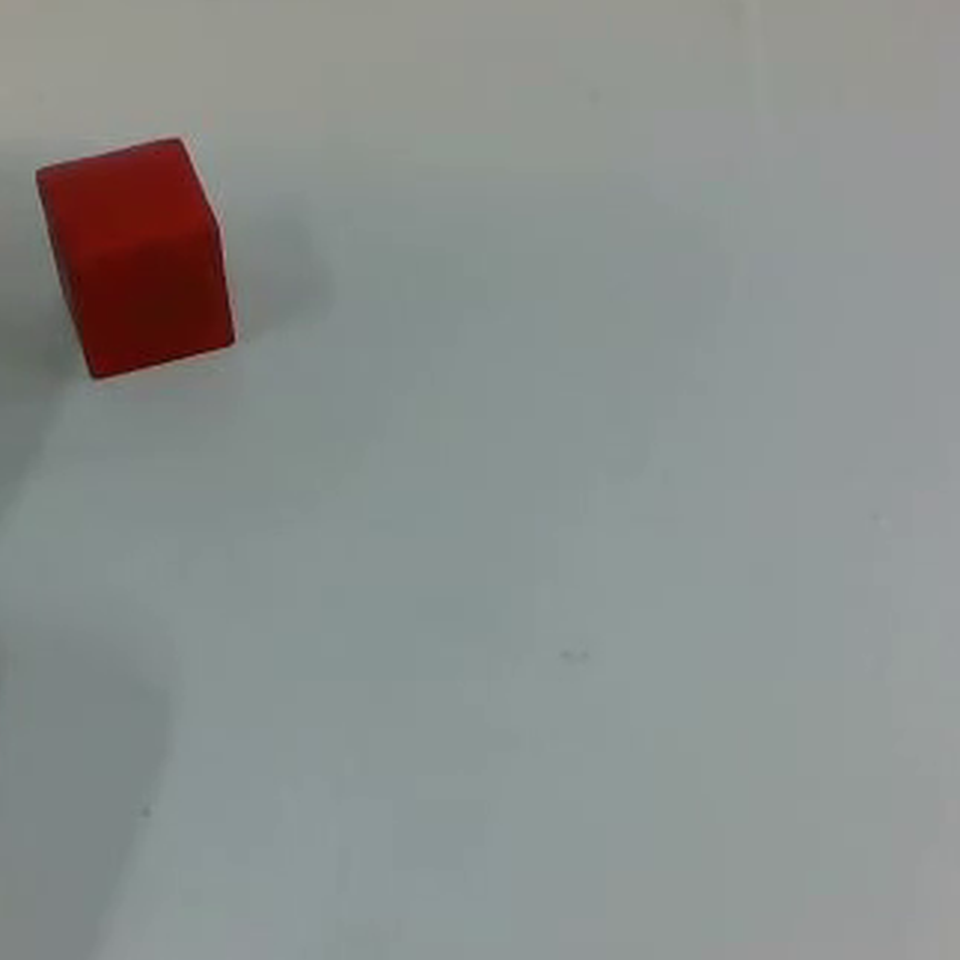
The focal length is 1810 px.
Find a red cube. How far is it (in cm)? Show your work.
Position in the image: (132, 221)
Edges: (114, 153), (166, 361)
Size in the image = sqrt((166 - 114)^2 + (361 - 153)^2) = 214 px
Actual size ≈ 6.7 cm
Depth = focal length * actual size / size in the image = 1810 * 6.7 / 214 = 56.7 cm
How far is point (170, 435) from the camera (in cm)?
56.4
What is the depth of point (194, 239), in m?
0.55
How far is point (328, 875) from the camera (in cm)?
45.4
